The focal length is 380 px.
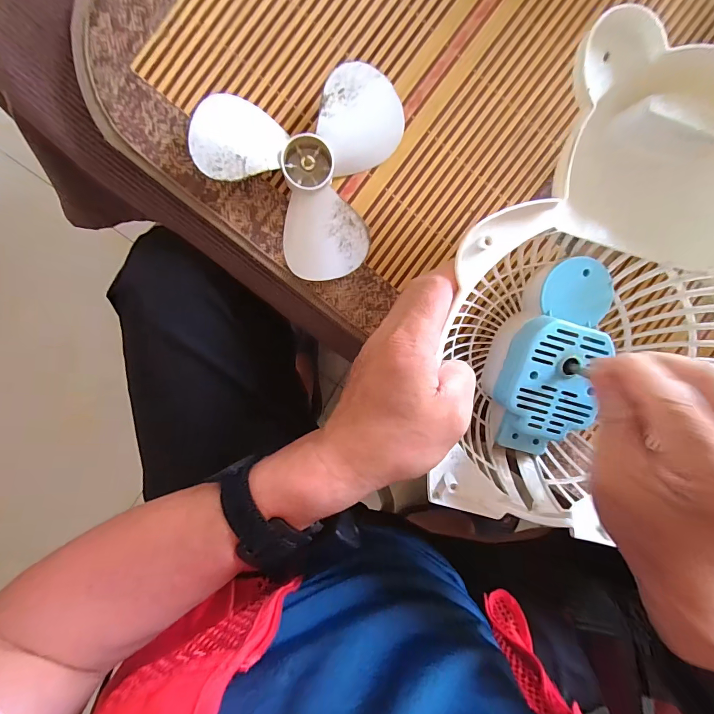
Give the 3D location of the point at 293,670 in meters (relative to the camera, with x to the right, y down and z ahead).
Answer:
(-0.034, 0.169, 0.205)

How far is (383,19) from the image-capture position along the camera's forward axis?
0.298 m

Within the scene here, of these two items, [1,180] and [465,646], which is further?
[1,180]

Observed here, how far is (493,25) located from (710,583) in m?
0.405

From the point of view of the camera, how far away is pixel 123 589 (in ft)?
0.732

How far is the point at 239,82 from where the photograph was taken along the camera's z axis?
29.0 centimetres

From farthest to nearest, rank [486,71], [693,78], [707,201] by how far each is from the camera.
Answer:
[486,71], [707,201], [693,78]

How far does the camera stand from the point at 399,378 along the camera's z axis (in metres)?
0.216

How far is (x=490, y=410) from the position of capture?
33.9 centimetres

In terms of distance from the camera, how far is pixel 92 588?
22.3 cm

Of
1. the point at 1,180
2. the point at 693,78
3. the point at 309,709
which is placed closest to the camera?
the point at 309,709

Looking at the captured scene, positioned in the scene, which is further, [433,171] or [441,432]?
[433,171]

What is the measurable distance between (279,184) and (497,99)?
0.192m

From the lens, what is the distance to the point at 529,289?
0.321m

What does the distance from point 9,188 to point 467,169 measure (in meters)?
1.227

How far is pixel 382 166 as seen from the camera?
1.014 feet

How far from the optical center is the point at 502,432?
1.031 ft

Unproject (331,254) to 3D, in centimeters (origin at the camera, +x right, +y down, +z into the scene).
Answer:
(-2.0, -8.0, 29.5)

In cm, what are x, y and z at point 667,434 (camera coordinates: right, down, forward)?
(16.2, 4.0, 19.8)

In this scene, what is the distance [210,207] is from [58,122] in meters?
0.133

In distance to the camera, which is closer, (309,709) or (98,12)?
(309,709)

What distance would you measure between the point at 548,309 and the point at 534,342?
0.036 meters

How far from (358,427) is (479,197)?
22.3 centimetres
